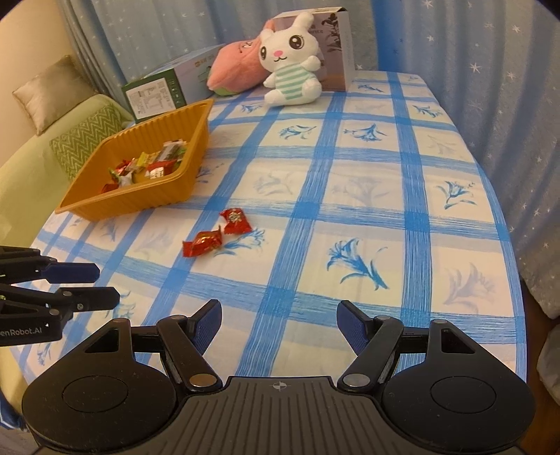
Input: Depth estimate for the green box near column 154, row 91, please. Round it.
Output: approx. 20 in
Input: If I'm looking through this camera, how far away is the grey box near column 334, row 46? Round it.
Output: approx. 16 in
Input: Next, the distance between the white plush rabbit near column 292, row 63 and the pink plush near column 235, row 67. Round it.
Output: approx. 7 in
